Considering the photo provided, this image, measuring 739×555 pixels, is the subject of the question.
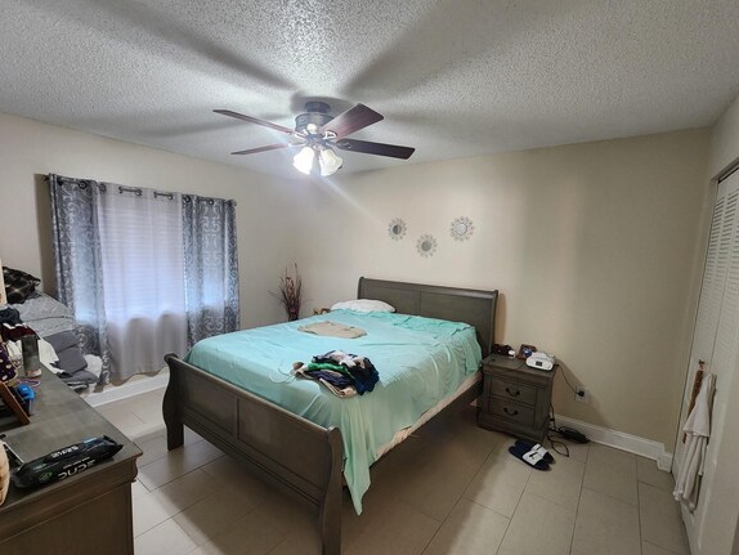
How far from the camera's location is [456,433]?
2.93 m

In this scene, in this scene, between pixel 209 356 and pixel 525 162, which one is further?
pixel 525 162

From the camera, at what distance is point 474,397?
9.99 feet

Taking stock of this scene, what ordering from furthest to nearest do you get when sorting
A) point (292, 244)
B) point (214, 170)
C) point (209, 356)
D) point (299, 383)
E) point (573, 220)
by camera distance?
point (292, 244)
point (214, 170)
point (573, 220)
point (209, 356)
point (299, 383)

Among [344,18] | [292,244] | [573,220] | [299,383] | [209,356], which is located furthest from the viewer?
[292,244]

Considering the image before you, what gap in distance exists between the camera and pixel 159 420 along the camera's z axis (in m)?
2.98

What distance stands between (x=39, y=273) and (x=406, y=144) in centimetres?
336

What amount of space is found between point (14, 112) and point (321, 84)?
2.50 meters

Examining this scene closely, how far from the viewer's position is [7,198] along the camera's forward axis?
2.69 m

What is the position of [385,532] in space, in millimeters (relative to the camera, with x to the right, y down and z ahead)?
(90, 1438, 1861)

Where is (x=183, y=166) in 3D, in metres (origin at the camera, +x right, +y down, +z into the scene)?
(-2.02, -1.19, 3.72)

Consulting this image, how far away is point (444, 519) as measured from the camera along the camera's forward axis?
1.97 metres

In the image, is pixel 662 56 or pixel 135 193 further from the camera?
pixel 135 193

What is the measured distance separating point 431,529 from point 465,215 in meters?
2.69

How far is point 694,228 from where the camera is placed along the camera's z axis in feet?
8.12

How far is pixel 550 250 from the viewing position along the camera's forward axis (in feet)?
9.93

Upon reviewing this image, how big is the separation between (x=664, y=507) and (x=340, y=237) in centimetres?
386

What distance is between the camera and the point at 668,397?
2582 mm

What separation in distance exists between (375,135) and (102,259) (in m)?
2.74

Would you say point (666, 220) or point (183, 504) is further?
point (666, 220)

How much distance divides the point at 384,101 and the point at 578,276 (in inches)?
84.6

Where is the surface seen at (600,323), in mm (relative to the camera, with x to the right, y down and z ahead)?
(1931, 392, 2821)

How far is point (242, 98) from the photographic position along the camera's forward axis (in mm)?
2232
